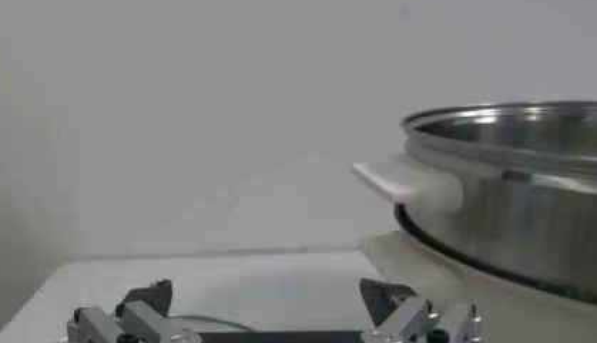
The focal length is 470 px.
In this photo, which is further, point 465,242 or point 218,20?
point 218,20

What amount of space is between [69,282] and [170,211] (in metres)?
0.160

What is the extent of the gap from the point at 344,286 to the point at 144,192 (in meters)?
0.294

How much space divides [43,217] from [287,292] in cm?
35.9

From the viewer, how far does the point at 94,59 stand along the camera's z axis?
1.905 ft

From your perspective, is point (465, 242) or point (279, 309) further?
point (279, 309)

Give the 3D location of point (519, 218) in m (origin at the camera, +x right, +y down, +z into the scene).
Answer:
(0.116, 0.025, 0.262)

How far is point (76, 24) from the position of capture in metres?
0.569

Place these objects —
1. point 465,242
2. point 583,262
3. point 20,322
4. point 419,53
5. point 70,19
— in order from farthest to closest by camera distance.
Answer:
point 419,53, point 70,19, point 20,322, point 465,242, point 583,262

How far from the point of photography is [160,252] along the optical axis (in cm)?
64.9

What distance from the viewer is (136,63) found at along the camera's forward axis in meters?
0.589

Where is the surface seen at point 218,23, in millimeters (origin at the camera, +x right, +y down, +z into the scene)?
(-103, -188, 591)

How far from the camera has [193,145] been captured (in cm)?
62.2

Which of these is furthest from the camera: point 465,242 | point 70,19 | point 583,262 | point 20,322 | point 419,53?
point 419,53

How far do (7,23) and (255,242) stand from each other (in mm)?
437

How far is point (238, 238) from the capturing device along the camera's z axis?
659 millimetres

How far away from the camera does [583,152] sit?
1.502 feet

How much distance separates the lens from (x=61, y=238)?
0.629m

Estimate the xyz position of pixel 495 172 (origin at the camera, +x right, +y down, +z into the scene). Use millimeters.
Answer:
(106, 1, 268)

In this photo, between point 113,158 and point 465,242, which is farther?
point 113,158

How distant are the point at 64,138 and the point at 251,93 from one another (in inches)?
10.20

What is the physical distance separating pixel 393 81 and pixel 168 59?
0.296 metres

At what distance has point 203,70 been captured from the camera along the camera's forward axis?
60.2 centimetres
